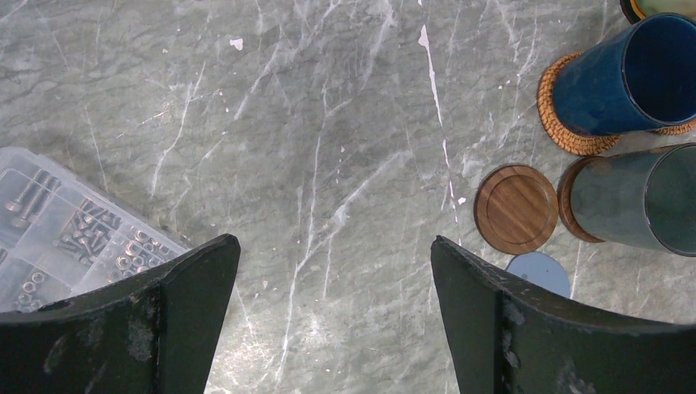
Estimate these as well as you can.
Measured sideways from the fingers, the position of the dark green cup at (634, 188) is 0.237 meters to the right.
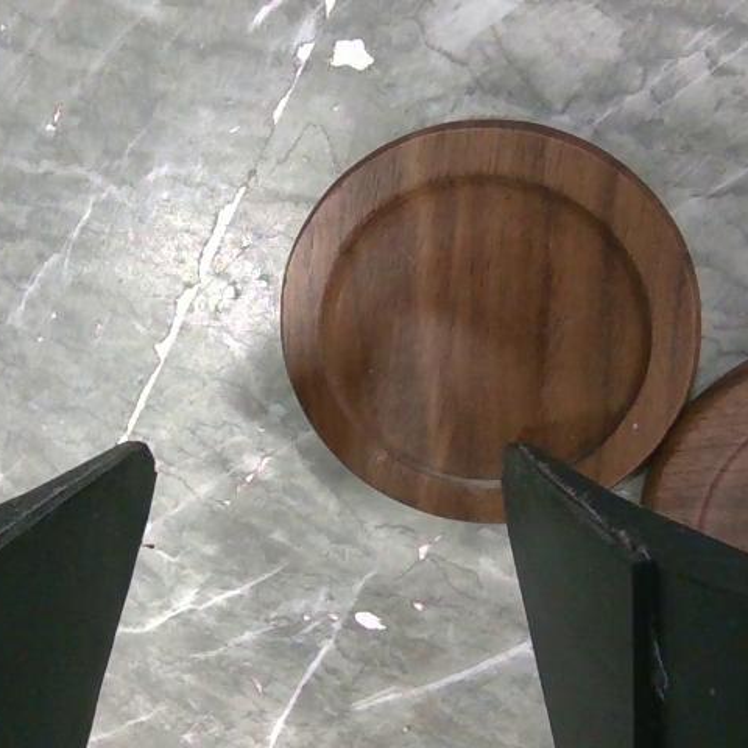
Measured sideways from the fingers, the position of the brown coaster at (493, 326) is 0.036 meters to the right.
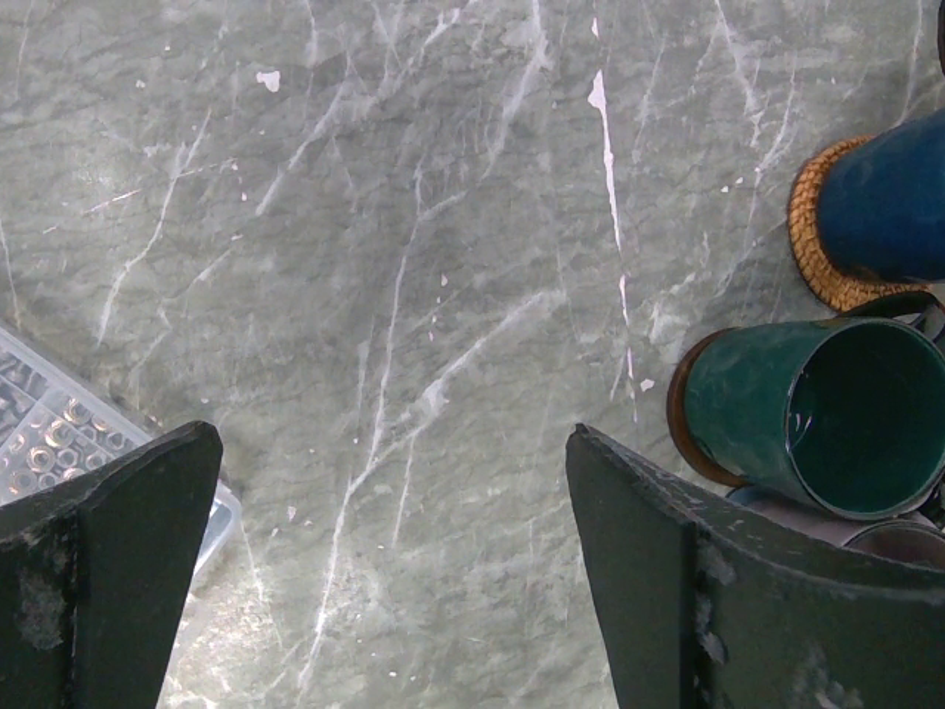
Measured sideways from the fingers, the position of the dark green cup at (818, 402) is 0.231 meters to the right.
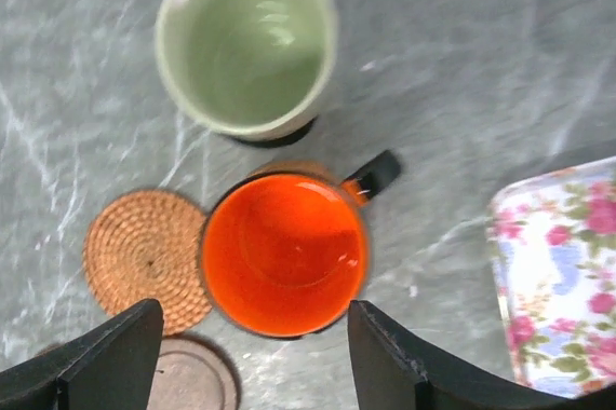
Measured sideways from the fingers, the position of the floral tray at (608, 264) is 0.224 meters to the right.
